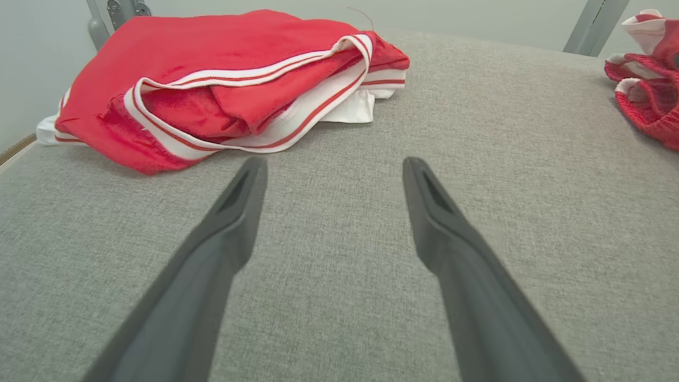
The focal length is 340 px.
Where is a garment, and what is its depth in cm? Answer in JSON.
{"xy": [198, 86], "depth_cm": 22.9}
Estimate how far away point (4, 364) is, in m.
0.15
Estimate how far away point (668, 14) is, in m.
0.62
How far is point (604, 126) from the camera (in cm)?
27.7
